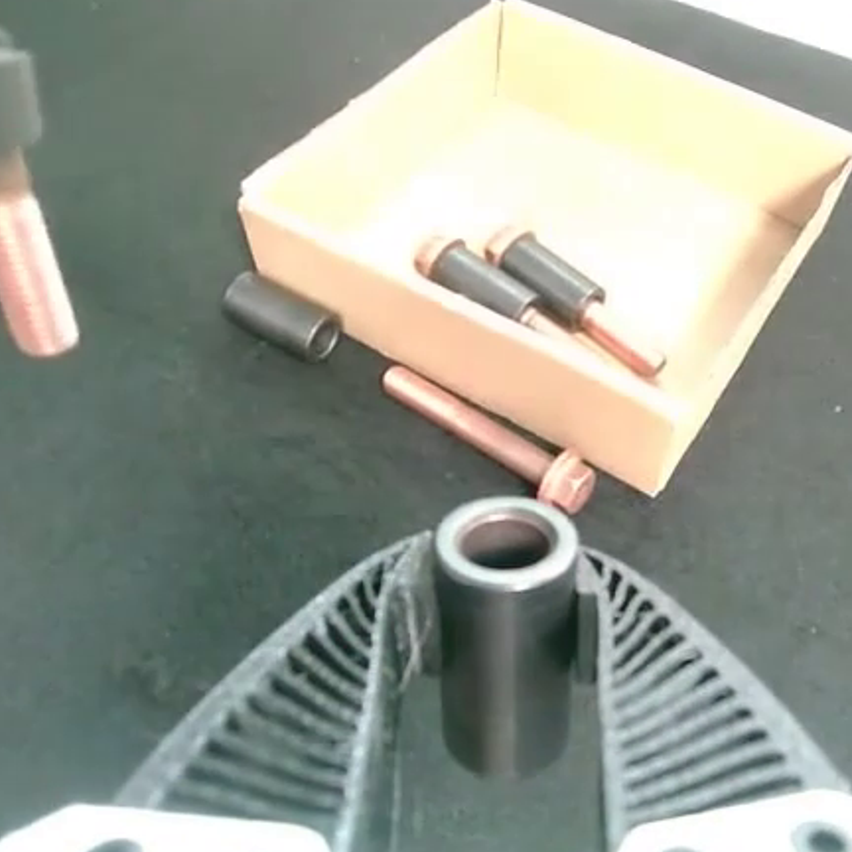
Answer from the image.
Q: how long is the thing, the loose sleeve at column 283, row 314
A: It measures roughly 4 centimeters.
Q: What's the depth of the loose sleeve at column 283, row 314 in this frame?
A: Around 28 centimeters.
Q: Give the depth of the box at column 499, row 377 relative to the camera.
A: It's about 27 centimeters away.
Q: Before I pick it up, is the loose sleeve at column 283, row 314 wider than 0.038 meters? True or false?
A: false
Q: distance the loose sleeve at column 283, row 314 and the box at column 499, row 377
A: roughly 7 centimeters
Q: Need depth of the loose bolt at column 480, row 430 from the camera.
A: 27 centimeters.
